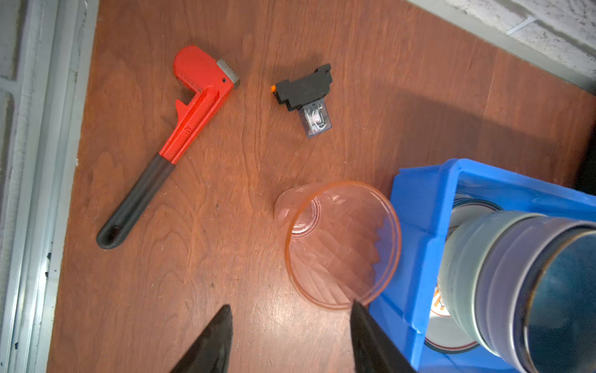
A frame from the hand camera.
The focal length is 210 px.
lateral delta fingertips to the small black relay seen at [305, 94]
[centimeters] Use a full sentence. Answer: In the left-right direction, the small black relay seen at [305, 94] is displaced from the claw by 1.8 cm to the right.
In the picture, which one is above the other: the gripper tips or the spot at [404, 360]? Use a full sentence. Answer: In the picture, the gripper tips are above the spot at [404, 360].
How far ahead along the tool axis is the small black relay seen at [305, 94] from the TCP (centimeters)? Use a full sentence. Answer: To be level with the small black relay seen at [305, 94], the gripper must still advance 20.7 cm.
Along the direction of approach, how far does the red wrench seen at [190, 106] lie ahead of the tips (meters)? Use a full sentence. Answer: Projected onto the approach axis, the distance from the fingertips to the red wrench seen at [190, 106] comes to 0.176 m.
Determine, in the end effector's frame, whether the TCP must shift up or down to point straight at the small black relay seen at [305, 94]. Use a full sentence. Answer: In the end effector's frame, pointing straight at the small black relay seen at [305, 94] requires the gripper to move up.
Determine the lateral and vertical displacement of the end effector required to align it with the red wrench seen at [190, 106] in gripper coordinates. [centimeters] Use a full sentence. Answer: Aligning the claw with the red wrench seen at [190, 106] in the gripper frame takes 10.5 cm to the left and 6.5 cm up.
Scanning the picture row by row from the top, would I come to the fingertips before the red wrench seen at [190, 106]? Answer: No.
